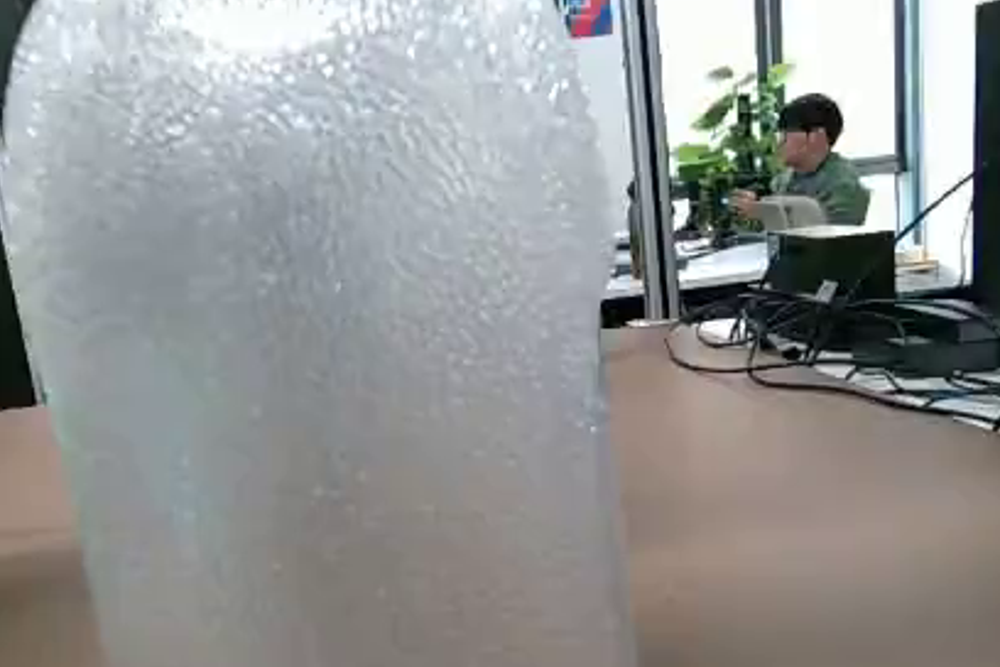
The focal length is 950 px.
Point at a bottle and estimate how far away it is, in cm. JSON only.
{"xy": [312, 248], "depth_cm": 11.4}
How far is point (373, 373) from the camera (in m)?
0.118
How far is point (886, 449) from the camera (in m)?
0.636
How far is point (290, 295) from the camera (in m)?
0.115
